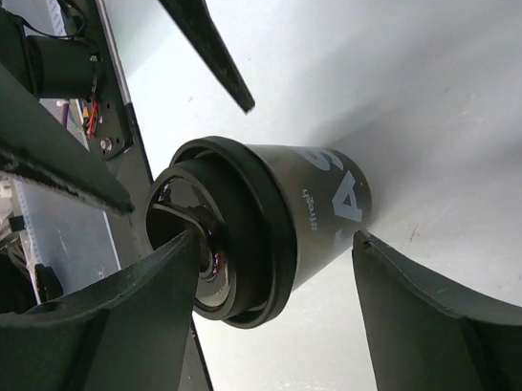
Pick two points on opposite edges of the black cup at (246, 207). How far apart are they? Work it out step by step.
Physical size ≈ 8.5 cm
Endpoints: (185, 143), (312, 275)
Size in the image = √((312 − 185)² + (275 − 143)²) = 183 px
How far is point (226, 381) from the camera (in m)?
0.362
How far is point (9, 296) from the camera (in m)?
0.963
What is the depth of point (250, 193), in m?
0.149
